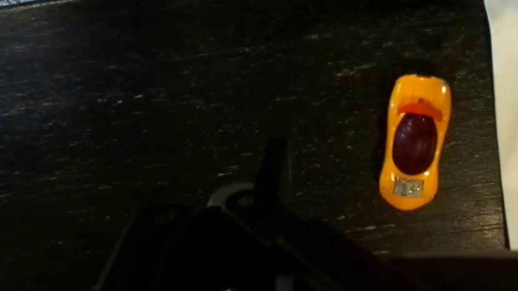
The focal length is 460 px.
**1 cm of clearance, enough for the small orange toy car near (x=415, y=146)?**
no

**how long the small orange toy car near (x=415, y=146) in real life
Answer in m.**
Maybe 0.072 m.

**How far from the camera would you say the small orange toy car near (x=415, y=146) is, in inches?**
About 8.9 in.

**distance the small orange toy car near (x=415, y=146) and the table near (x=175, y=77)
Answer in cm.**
13.3 cm

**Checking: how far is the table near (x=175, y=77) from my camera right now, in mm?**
That's 251 mm.

